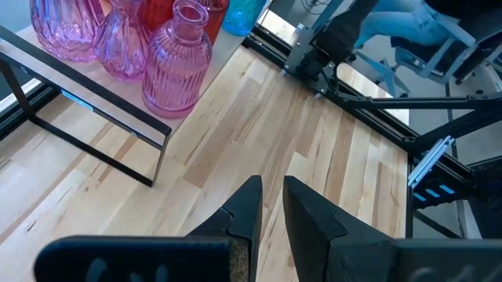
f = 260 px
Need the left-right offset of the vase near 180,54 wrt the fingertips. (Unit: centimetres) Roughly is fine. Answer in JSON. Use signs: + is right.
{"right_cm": -8}
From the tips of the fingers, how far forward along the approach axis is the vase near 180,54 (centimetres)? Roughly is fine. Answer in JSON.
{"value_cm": 15}
